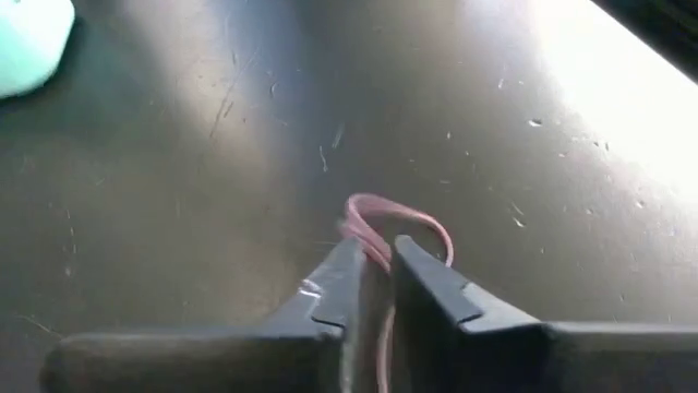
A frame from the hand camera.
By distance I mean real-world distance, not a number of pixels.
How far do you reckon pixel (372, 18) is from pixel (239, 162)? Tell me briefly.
Just about 127 millimeters.
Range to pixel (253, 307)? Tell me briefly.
I'd estimate 149 millimeters.
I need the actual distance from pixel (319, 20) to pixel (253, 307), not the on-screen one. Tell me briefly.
Estimated: 183 millimeters.
